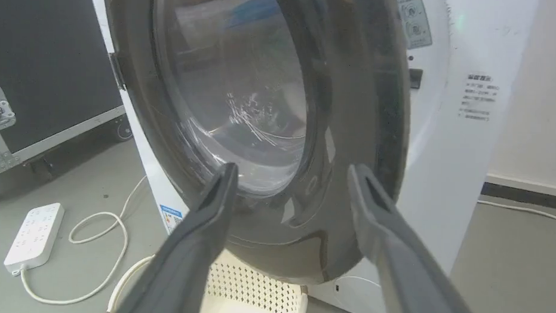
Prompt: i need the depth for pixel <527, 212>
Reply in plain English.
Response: 776 millimeters.

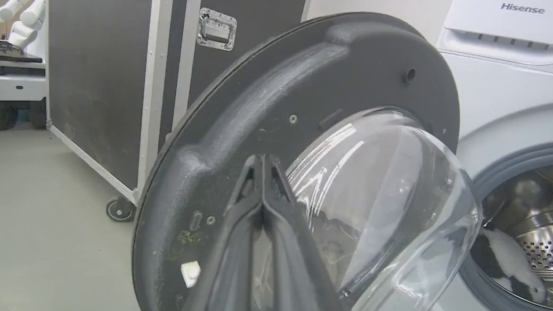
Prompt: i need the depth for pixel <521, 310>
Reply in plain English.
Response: 465 millimeters.

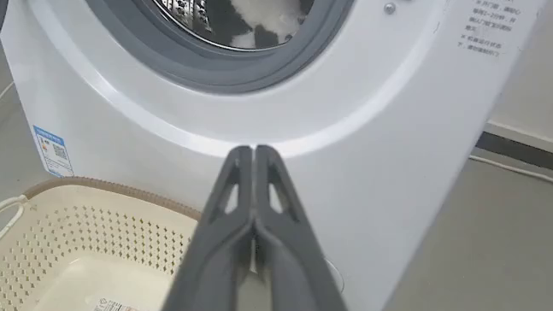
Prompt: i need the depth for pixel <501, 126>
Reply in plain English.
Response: 908 millimeters.

